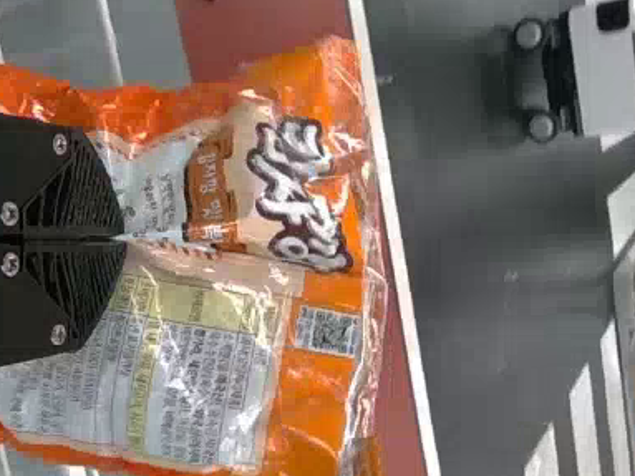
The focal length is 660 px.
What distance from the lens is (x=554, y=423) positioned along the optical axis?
12.545 feet

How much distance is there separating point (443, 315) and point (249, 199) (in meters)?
2.735

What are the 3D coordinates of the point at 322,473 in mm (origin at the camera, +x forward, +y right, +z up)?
(191, 2, -69)

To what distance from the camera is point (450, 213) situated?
9.593ft

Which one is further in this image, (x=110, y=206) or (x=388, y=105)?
(x=388, y=105)

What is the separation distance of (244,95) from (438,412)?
2.733 meters

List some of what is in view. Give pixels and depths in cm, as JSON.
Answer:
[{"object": "white vehicle", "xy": [622, 67], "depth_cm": 330.9}]

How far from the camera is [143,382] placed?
0.182m

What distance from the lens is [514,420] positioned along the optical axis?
339.4 centimetres

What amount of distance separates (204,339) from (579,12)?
3.697m

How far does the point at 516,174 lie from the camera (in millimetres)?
3544

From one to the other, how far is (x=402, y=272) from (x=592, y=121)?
167.4cm

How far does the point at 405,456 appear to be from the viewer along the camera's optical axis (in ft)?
8.373

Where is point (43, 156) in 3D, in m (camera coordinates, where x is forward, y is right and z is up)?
(0.139, -0.057, 0.017)

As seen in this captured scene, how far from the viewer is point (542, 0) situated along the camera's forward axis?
4029 mm

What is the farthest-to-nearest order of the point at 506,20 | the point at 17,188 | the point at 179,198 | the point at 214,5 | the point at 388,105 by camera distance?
the point at 506,20
the point at 388,105
the point at 214,5
the point at 179,198
the point at 17,188

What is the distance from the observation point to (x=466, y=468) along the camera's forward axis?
294.7 cm

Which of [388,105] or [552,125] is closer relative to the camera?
[388,105]
